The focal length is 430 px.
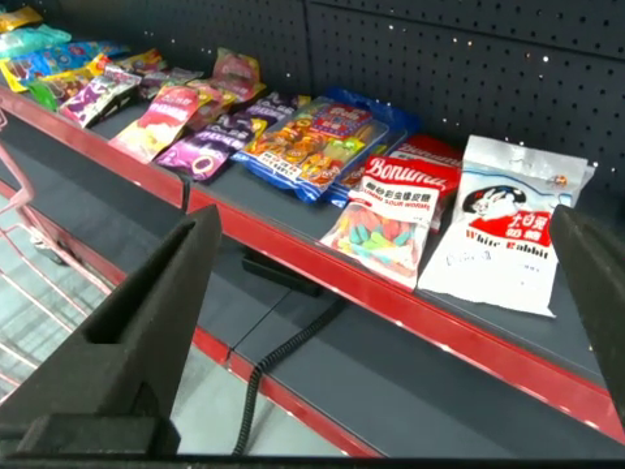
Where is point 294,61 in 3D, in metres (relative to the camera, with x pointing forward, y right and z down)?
(0.757, -0.028, -0.303)

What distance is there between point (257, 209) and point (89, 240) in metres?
0.768

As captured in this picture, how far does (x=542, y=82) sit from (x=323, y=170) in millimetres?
300

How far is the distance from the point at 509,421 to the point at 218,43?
2.921ft

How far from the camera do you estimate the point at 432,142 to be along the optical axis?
2.105ft

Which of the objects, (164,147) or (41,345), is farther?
(41,345)

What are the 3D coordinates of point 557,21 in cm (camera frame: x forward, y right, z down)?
(46.6, 28.2, -24.5)

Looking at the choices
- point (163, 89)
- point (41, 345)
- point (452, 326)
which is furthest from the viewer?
point (41, 345)

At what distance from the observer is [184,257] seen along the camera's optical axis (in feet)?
0.344

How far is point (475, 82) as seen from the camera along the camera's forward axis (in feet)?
1.873

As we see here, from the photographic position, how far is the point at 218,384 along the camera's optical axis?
953mm

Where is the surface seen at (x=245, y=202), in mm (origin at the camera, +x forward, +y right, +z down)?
(585, -87, -42)

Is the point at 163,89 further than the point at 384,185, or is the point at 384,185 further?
the point at 163,89

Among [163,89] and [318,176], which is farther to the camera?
[163,89]

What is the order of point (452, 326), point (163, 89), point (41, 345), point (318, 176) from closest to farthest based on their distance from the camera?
point (452, 326)
point (318, 176)
point (163, 89)
point (41, 345)

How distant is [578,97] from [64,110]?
0.828 metres

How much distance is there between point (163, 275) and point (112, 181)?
1318 millimetres

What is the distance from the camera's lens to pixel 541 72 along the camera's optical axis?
0.510 metres

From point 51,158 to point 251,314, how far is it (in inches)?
36.17

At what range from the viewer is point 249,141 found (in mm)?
681

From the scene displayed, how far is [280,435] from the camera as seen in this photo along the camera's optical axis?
859mm

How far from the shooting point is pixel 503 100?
0.562 meters

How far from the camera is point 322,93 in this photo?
0.762 m
